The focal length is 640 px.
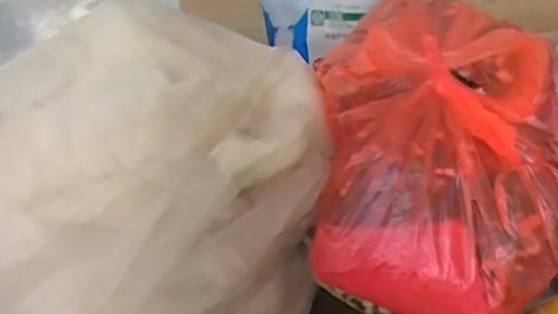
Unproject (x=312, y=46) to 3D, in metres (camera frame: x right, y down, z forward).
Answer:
(0.055, -0.179, 1.044)

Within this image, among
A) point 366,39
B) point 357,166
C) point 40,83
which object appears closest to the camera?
point 40,83

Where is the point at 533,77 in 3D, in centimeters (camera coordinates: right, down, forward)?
(26.9, -8.3, 67.4)

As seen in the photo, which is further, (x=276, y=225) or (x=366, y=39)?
(x=366, y=39)

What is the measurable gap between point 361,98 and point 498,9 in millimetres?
556

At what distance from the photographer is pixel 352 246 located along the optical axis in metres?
0.673

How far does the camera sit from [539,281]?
662mm

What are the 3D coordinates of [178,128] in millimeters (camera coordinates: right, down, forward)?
(-96, -27, 620)

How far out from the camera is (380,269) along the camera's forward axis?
0.660 metres

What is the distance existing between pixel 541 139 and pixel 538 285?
0.151 meters

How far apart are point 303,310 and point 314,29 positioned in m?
0.446

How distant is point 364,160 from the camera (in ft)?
2.191

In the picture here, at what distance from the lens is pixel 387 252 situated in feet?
2.161

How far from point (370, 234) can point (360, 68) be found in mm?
180

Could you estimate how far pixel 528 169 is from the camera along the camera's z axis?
661mm

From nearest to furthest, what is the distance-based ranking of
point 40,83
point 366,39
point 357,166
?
point 40,83 → point 357,166 → point 366,39

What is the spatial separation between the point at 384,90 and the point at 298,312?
31.5cm

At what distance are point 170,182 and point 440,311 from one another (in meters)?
0.308

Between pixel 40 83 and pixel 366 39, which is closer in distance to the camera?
pixel 40 83

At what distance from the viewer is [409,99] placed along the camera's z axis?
69.9 cm

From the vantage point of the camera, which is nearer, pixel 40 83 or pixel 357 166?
pixel 40 83

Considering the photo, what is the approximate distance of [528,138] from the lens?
2.182 feet

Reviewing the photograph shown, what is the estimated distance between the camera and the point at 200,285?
59.8 centimetres
